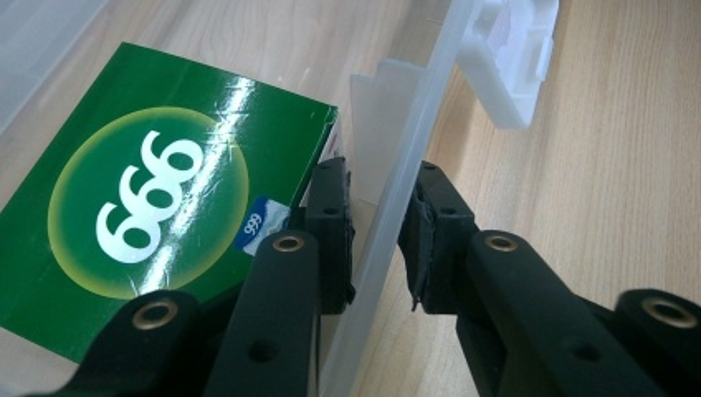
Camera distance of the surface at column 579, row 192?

approximately 177 millimetres

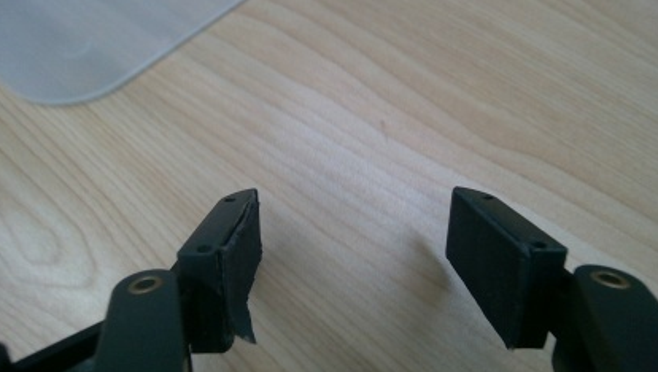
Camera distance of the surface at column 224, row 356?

approximately 97 millimetres

